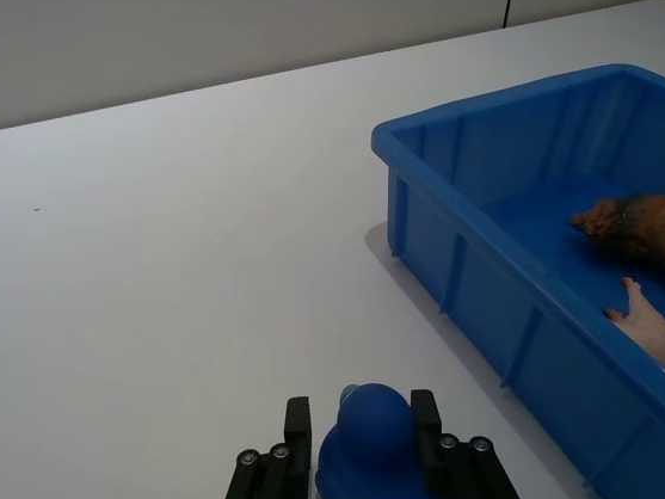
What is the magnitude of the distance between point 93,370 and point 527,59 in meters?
0.469

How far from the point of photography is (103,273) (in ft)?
0.846

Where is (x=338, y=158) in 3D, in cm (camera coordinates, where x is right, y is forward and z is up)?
(0.4, 34.2, 6.6)

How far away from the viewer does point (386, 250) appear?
0.271 m

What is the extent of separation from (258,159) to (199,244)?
3.68 inches

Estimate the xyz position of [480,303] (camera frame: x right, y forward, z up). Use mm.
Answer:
(62, 198, -23)

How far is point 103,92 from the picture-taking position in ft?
1.358

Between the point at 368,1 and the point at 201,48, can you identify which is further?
the point at 368,1

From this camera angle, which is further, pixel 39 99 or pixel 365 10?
pixel 365 10

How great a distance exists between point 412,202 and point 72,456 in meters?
0.180

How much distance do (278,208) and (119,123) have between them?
0.180 meters

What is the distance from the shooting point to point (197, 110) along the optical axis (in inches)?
15.70

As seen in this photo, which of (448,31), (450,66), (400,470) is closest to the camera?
(400,470)

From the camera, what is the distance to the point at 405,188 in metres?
0.221

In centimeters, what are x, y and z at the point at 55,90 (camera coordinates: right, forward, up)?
(-23.5, 39.8, 13.5)

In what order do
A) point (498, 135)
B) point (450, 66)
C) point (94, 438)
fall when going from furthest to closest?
point (450, 66) → point (498, 135) → point (94, 438)

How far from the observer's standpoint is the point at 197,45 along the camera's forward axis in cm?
42.5

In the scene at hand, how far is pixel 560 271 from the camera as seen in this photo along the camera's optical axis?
0.816ft

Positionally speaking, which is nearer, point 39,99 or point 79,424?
point 79,424

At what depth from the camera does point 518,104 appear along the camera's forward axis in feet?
0.818

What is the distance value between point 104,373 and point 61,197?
0.151m

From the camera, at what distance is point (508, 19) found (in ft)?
1.789

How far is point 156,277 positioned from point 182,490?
0.116 meters
